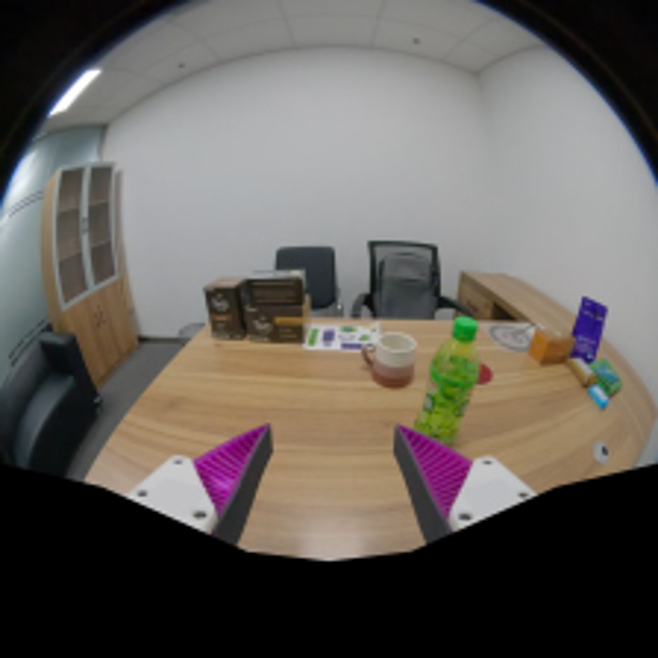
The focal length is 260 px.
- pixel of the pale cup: <395, 359>
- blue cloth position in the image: not in the image
